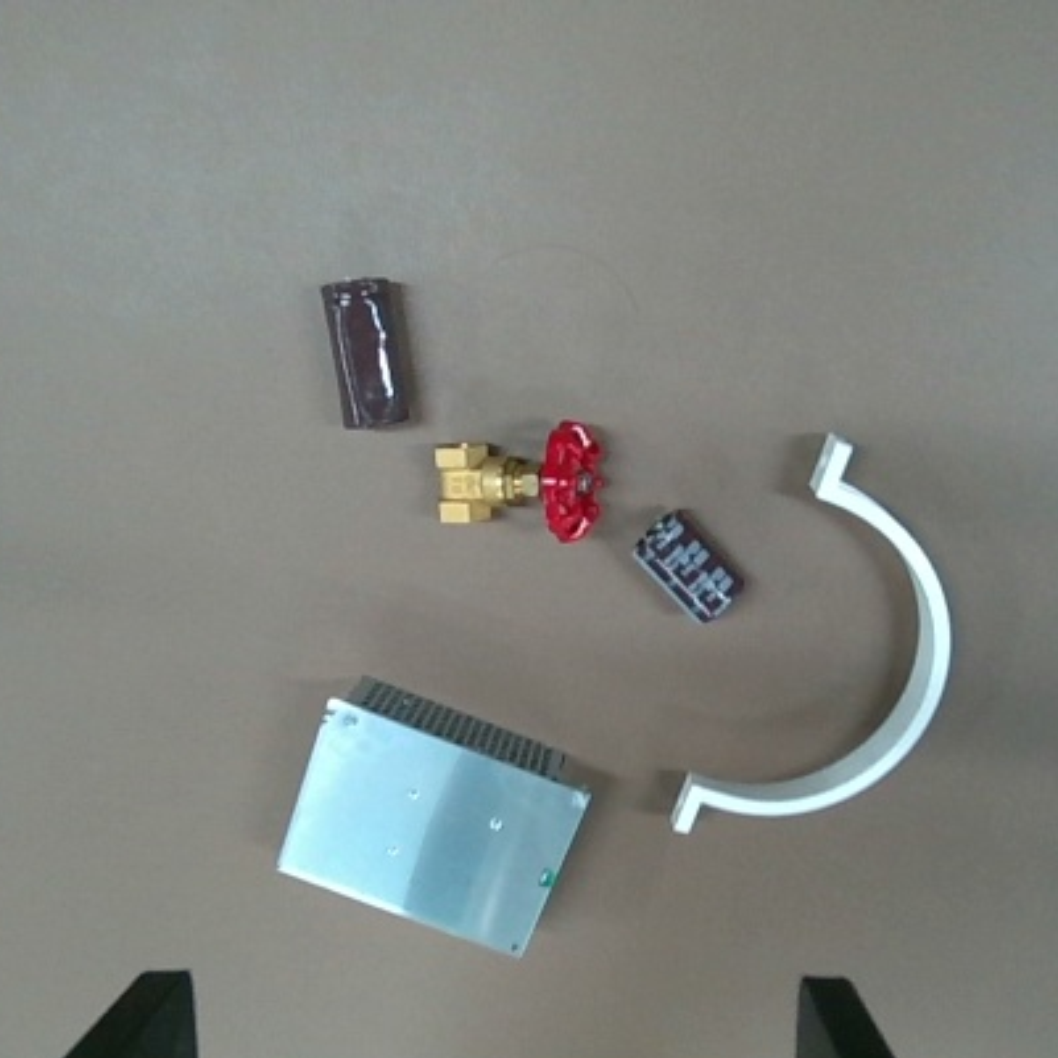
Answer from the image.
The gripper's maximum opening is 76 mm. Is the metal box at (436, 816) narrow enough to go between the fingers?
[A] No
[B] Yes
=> A
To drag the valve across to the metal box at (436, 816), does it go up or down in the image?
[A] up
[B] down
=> B
